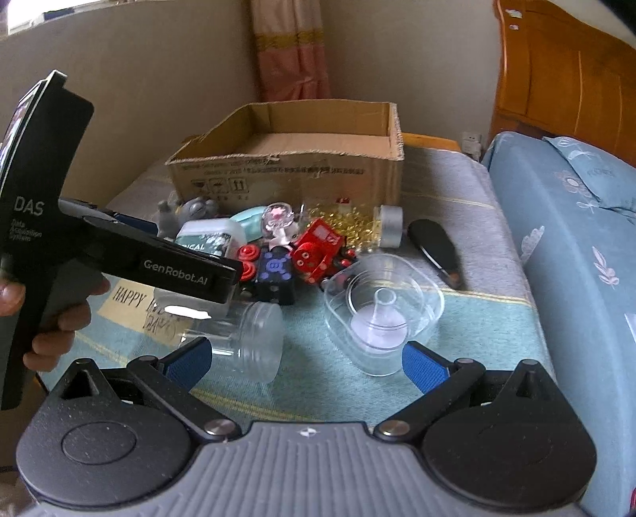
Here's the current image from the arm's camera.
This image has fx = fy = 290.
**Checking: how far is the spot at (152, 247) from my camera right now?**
122mm

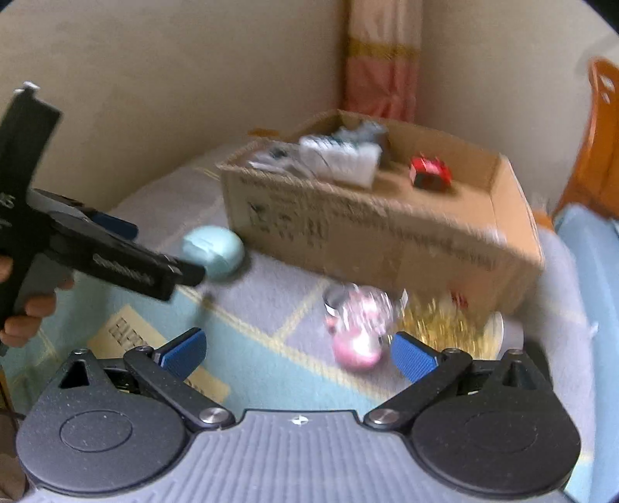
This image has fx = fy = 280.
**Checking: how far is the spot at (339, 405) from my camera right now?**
159mm

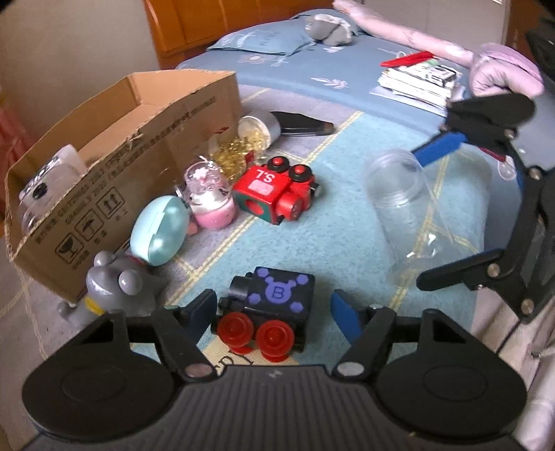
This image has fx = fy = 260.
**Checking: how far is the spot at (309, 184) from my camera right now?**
195mm

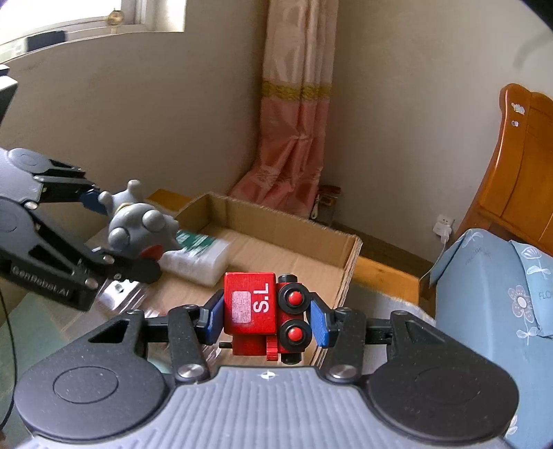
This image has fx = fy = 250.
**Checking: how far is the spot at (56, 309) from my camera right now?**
281mm

